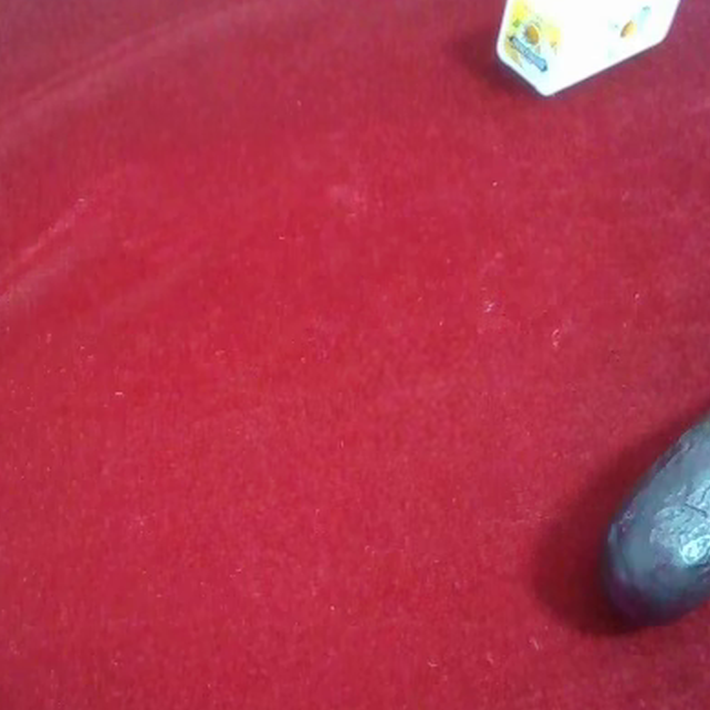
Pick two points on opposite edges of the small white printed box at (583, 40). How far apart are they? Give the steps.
Real size ≈ 8.7 cm
Endpoints: (497, 40), (663, 40)
Size in pixels = 663 − 497 = 166 px
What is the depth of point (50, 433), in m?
0.43
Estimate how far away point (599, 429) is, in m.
0.43
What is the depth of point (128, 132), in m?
0.52
